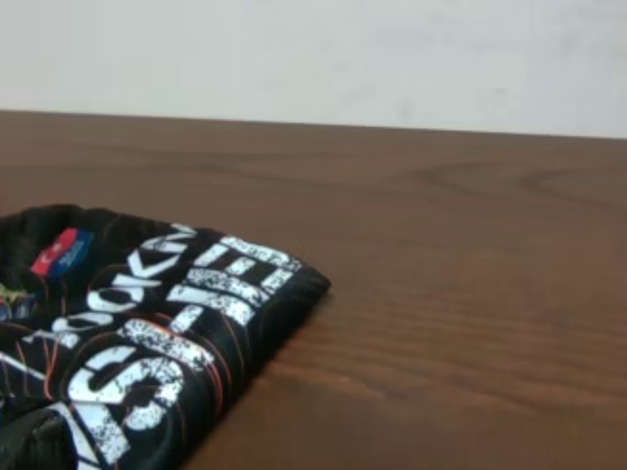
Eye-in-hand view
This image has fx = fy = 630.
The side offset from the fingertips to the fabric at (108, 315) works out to 14 centimetres left.
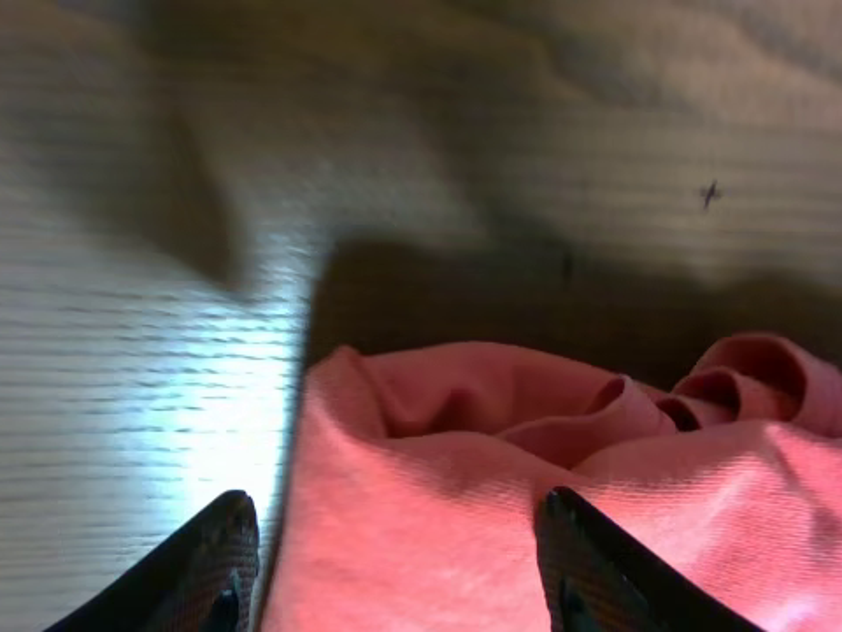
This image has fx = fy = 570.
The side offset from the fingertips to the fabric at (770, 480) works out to 7 centimetres right.
